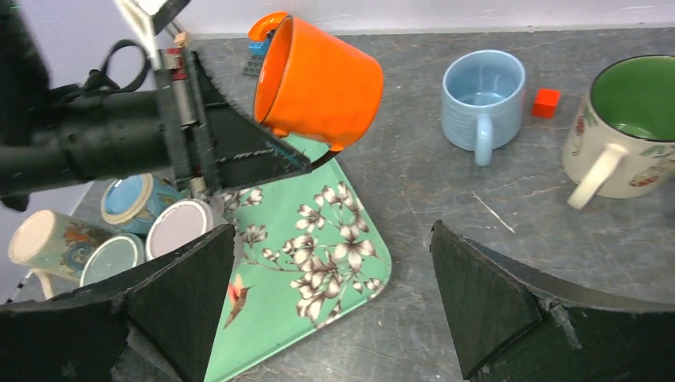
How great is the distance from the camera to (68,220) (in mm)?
457

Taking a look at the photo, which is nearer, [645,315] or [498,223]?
[645,315]

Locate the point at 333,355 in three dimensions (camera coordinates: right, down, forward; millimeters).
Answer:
(-3, 188, 395)

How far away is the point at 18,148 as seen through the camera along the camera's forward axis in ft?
0.638

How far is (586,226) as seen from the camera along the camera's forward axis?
1.230ft

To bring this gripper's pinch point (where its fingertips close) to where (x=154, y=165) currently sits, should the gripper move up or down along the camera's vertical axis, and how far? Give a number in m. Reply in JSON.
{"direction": "up", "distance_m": 0.035}

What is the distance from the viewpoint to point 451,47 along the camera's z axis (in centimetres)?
55.9

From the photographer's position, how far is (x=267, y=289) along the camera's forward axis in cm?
45.5

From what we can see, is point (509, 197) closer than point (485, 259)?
No

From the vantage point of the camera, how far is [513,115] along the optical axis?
40.5 centimetres

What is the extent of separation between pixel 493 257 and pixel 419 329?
1.017 ft

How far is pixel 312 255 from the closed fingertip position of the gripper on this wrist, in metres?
0.316

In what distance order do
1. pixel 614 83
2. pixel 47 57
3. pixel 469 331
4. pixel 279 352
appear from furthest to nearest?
pixel 47 57 > pixel 279 352 > pixel 614 83 > pixel 469 331

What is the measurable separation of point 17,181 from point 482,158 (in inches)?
16.32

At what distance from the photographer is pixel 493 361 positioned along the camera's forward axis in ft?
0.299

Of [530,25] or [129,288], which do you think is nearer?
[129,288]

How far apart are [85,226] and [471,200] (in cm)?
52.2

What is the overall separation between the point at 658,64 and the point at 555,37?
210 millimetres

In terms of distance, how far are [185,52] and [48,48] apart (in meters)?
0.641

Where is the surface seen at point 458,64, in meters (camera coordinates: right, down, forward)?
(0.153, -0.160, 0.427)

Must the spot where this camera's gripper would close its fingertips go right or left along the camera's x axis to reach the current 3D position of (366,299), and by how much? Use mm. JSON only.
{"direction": "right", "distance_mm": 37}

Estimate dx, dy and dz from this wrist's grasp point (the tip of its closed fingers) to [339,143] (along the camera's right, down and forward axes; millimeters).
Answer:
(5, -57, 135)

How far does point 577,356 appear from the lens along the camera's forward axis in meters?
0.060

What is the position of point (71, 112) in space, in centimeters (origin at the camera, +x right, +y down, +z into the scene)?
(-16.0, -4.8, 20.6)

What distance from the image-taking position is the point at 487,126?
383 millimetres

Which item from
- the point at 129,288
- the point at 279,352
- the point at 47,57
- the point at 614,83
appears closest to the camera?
the point at 129,288

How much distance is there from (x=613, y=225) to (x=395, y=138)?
0.917ft
